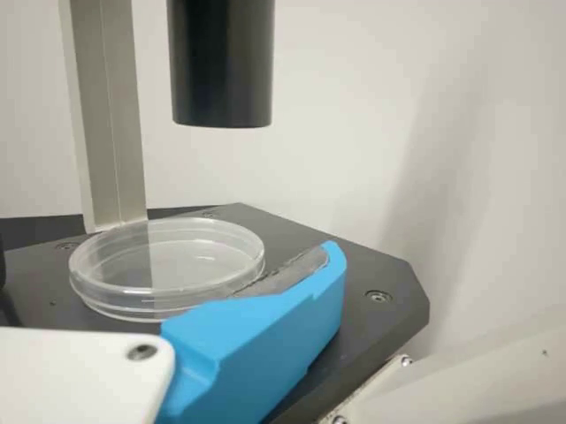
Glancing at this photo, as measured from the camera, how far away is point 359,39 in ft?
1.126

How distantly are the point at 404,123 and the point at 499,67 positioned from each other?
8.0 centimetres

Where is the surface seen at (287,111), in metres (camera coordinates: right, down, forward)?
(0.004, -0.102, 0.394)

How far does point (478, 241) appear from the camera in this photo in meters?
0.311

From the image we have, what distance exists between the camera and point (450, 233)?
0.325m

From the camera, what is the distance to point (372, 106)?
35.0cm

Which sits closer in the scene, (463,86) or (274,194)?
(463,86)

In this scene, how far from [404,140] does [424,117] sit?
0.082 ft

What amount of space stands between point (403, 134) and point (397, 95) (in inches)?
1.32

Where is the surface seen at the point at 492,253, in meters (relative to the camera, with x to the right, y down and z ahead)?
(0.163, 0.033, 0.304)

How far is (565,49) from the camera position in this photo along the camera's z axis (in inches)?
9.73

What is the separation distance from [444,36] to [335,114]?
11.1cm

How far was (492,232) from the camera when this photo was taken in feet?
0.990

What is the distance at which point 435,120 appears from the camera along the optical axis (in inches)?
12.45

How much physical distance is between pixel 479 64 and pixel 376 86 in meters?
0.085

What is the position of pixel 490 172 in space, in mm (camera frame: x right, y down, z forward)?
(157, -29, 295)

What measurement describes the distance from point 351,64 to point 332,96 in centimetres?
3.3

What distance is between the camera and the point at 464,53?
0.291 metres

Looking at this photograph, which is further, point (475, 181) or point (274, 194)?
point (274, 194)

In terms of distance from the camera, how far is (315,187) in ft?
1.319
